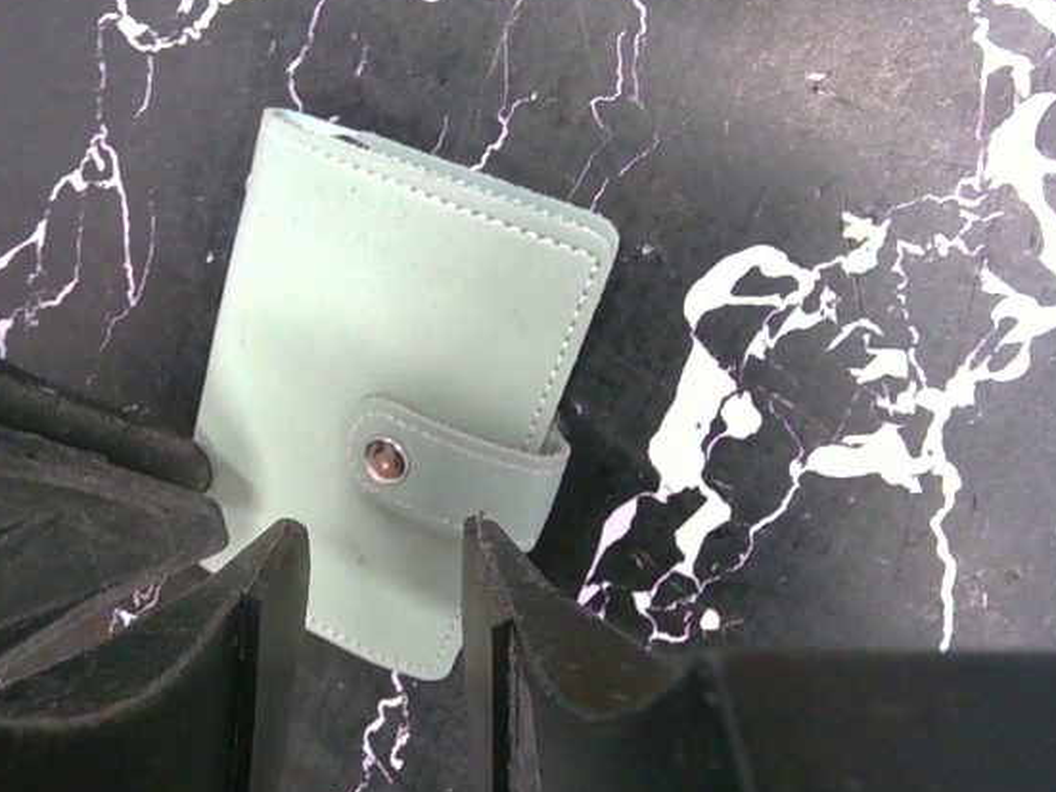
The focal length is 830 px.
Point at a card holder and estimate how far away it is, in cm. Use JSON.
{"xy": [418, 277], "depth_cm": 15.5}
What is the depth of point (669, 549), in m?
0.169
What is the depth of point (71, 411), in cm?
16.5
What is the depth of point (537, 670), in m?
0.078
